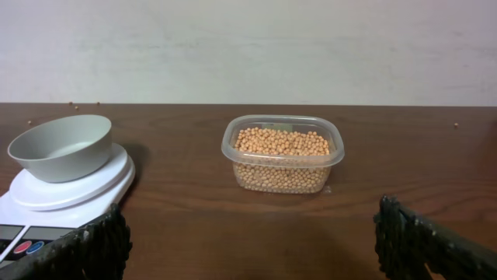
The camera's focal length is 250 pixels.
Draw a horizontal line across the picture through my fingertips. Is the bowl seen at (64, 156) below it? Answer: No.
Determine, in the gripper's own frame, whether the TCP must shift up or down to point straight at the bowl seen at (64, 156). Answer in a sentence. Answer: In the gripper's own frame, the vertical direction toward the bowl seen at (64, 156) is down.
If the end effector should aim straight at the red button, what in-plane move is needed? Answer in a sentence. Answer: The offset is 239 mm to the left and 144 mm down.
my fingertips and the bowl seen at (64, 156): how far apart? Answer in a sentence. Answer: I'd put it at 293 mm.
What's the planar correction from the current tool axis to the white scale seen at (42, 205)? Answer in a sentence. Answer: To line the gripper up with the white scale seen at (42, 205) in its own frame, it should move 241 mm to the left and 123 mm down.
